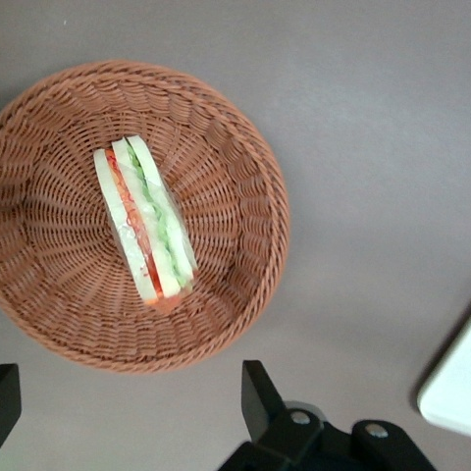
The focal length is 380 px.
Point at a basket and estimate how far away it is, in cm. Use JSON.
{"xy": [14, 265], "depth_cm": 38.1}
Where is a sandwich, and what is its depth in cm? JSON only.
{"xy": [145, 222], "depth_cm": 29.8}
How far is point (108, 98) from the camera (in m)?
0.33
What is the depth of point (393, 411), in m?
0.47
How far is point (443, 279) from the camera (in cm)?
40.8
